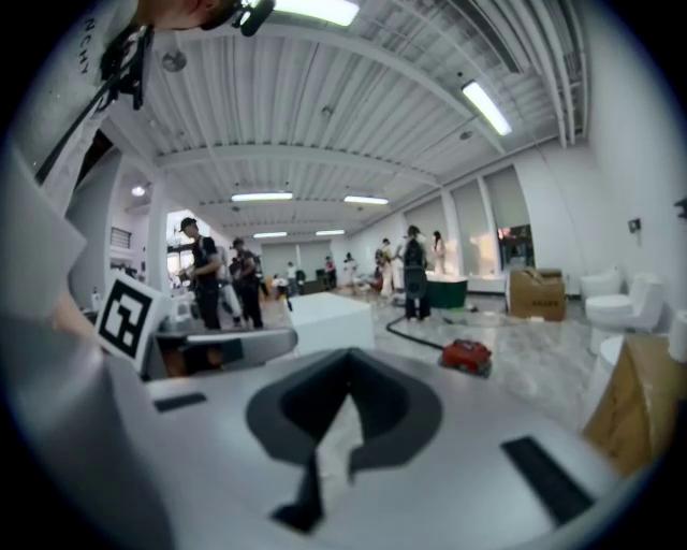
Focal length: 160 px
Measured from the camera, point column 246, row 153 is 1.78 m away.
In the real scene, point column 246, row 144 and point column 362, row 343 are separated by 3.02 m, point to point.
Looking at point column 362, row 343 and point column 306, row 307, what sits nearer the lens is point column 362, row 343.
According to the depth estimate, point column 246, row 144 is 1.77 m from the camera.
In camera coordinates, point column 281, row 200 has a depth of 3.84 m.
